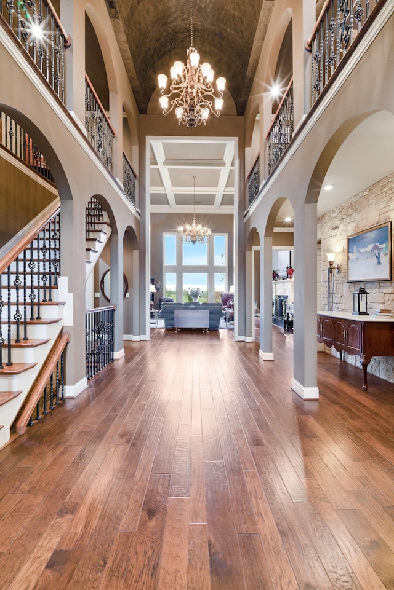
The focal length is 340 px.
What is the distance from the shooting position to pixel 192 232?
12.0 meters

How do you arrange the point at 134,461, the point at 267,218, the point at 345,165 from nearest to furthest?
the point at 134,461
the point at 345,165
the point at 267,218

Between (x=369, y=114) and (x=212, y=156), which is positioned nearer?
(x=369, y=114)

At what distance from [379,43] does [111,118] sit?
496 centimetres

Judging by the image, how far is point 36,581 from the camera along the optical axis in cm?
144

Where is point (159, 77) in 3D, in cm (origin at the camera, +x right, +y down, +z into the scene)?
(-53, -307, 473)

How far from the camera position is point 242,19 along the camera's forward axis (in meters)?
6.23

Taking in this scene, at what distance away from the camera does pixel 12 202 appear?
17.0 feet

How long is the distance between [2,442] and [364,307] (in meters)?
5.20

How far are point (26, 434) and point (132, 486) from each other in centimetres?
133

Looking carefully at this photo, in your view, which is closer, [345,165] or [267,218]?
[345,165]

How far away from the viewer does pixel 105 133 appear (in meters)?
5.53

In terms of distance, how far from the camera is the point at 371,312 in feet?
17.1

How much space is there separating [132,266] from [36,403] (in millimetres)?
5988

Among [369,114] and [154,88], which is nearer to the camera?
[369,114]

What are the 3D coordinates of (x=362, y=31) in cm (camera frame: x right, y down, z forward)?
(115, -185, 234)

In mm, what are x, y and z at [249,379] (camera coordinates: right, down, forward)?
(736, 1197, 4746)

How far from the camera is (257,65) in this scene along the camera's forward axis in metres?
6.75

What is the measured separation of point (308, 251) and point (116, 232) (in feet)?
11.3

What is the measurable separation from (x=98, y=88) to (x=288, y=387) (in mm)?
7915

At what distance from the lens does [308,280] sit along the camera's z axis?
387cm

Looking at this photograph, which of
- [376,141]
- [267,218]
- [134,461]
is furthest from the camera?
[267,218]

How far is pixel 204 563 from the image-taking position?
1529mm
